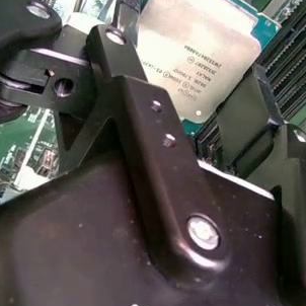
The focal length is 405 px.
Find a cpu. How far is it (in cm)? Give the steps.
Pixel: (204, 33)
Edge pixels: (143, 8), (238, 82)
Apparent size = √((238 − 143)² + (82 − 8)²) = 120 px
Actual size ≈ 4.1 cm
Depth = focal length × actual size ÷ apparent size = 405 × 4.1 ÷ 120 = 13.8 cm
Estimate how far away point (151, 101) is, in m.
0.081
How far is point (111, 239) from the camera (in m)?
0.060
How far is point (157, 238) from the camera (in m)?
0.061
